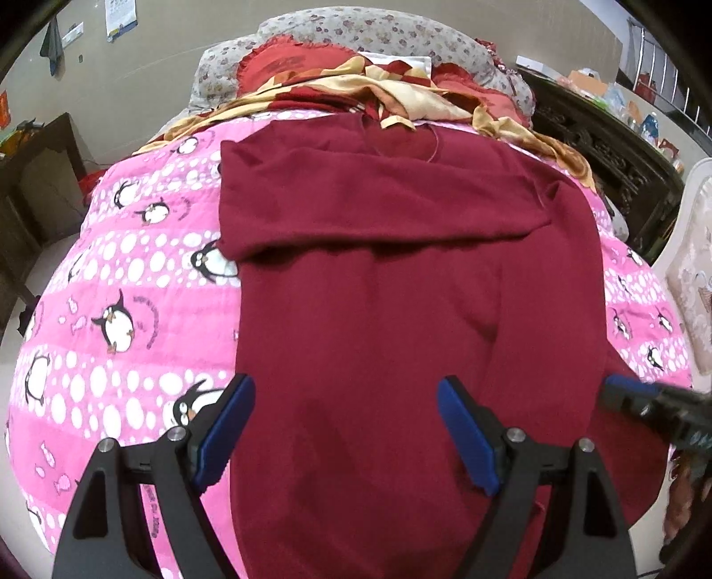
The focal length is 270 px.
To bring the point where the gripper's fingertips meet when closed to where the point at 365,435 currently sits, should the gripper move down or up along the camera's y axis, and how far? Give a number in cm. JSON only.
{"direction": "down", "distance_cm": 4.1}

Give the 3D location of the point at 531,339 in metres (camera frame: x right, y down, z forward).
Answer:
(0.142, 0.026, 0.171)

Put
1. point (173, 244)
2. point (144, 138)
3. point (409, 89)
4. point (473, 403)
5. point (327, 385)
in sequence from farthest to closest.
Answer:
point (144, 138), point (409, 89), point (173, 244), point (327, 385), point (473, 403)

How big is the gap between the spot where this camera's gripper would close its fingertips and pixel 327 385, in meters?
0.034

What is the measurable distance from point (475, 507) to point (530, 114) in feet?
4.448

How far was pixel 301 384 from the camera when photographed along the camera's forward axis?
160 millimetres

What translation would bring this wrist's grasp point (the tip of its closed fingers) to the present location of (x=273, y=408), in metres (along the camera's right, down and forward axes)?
(-0.042, 0.027, 0.021)

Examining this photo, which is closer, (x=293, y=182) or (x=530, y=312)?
(x=530, y=312)

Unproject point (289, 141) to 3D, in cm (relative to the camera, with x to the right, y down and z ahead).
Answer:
(-6.2, -18.5, 26.5)

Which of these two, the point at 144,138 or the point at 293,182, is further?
the point at 144,138

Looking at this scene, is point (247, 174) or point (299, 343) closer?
point (299, 343)

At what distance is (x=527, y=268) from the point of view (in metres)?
0.214

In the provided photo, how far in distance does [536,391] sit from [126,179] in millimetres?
536

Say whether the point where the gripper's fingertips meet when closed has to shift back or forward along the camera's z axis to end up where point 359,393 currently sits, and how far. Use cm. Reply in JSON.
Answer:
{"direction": "forward", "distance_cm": 2.8}

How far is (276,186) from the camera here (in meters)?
0.241

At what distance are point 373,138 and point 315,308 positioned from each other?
236 millimetres

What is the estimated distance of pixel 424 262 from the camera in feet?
0.732

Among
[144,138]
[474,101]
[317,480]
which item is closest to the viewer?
[317,480]

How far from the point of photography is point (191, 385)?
0.160m

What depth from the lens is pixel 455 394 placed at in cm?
9.5

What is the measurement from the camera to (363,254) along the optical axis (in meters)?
0.213

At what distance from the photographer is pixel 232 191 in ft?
0.758

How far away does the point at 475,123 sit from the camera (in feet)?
1.251

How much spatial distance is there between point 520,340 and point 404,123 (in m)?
0.293

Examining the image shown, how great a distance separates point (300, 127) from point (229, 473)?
0.348m

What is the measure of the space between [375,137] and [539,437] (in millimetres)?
344

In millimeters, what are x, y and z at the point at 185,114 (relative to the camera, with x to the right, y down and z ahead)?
(-561, -674, 666)
